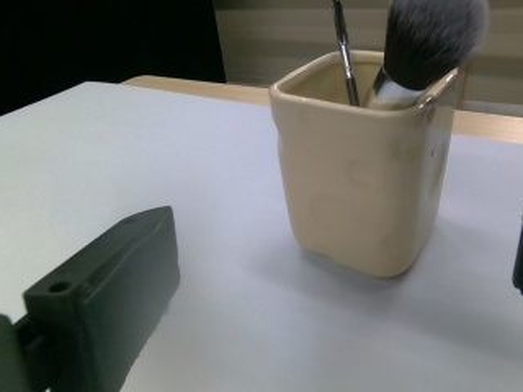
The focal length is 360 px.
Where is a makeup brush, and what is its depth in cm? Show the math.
Position in the image: (429, 41)
Endpoints: (384, 44), (464, 61)
Apparent size = sqrt((464 - 384)**2 + (61 - 44)**2) = 82 px
True size ~ 2.9 cm
Distance = focal length * true size / apparent size = 360 * 2.9 / 82 = 12.7 cm
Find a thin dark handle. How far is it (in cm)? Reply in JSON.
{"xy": [344, 49], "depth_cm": 21.6}
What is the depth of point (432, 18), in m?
0.116
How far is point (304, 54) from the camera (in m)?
1.551
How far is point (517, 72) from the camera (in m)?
1.252
